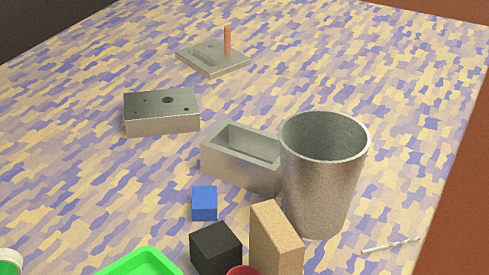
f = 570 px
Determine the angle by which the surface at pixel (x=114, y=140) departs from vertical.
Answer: 90 deg
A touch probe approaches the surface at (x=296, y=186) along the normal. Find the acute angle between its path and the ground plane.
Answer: 7 deg
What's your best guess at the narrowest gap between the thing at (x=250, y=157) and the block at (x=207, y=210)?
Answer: 2.7 cm
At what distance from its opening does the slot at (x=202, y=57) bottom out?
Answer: 0.7 cm
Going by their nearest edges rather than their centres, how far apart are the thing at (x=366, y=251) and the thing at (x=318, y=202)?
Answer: 3.0 cm
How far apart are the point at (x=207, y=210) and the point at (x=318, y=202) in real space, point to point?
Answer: 11.4 cm
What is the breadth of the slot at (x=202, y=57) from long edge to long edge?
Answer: 1.6 cm
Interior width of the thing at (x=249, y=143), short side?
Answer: 4.0 cm
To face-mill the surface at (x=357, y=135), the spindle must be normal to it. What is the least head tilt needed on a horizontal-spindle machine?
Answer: 7 deg
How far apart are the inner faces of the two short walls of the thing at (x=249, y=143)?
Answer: 7.6 cm
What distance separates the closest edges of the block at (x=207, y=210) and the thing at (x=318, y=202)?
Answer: 6.6 cm
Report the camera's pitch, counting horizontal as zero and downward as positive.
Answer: 36 deg
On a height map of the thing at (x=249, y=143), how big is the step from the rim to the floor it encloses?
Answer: 3.2 cm
